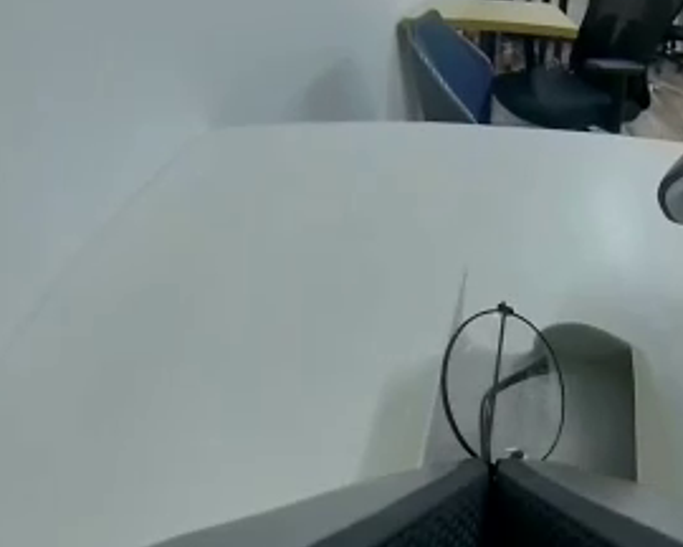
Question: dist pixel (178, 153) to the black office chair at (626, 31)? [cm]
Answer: 136.0 centimeters

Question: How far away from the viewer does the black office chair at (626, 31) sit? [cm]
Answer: 89.9 centimeters

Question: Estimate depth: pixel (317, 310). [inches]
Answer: 9.3 inches

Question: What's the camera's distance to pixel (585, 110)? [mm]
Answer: 975 millimeters

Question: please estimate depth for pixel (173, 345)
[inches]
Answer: 9.3 inches

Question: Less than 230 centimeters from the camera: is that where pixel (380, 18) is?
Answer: yes

